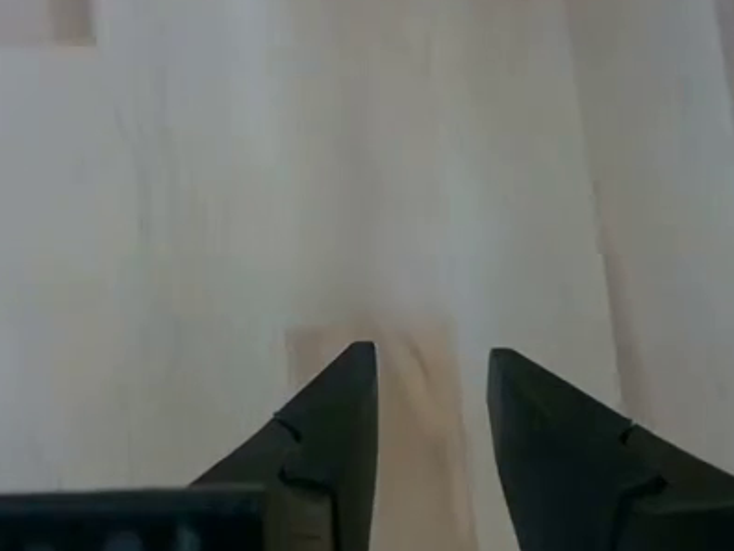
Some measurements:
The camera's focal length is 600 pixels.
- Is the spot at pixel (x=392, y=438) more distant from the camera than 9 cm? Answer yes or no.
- Yes
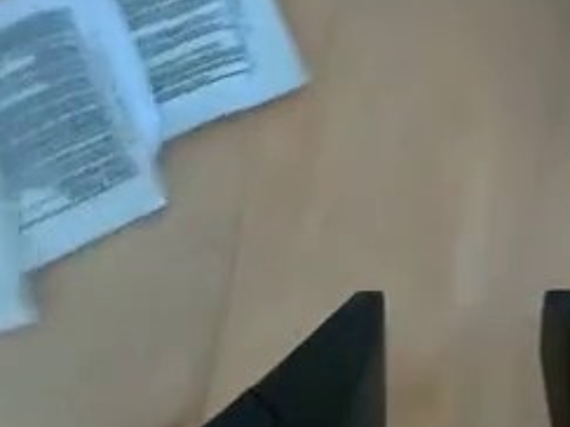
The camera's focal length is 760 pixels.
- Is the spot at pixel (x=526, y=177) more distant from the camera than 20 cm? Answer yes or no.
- No
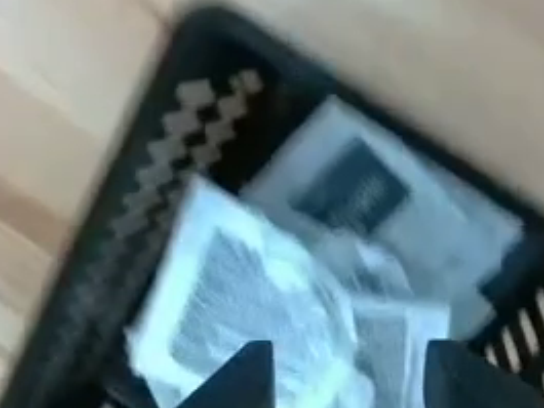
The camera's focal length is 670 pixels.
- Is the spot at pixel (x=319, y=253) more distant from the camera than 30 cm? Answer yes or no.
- No
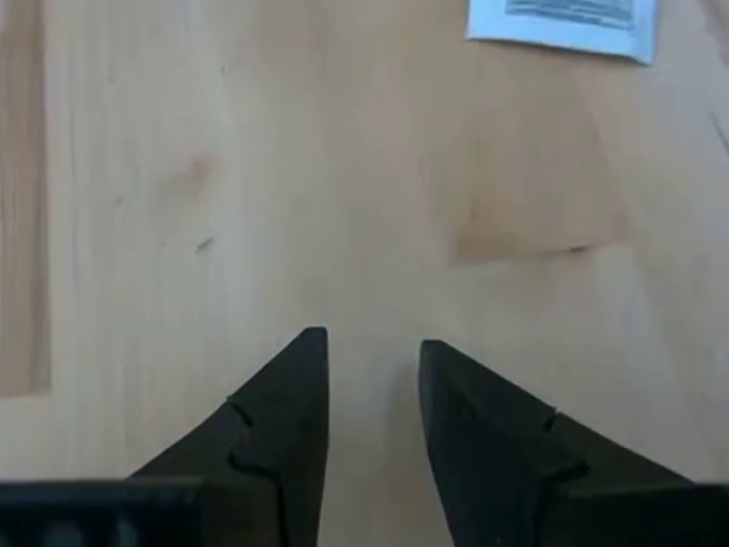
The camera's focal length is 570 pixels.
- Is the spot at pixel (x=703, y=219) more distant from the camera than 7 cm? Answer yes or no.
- Yes
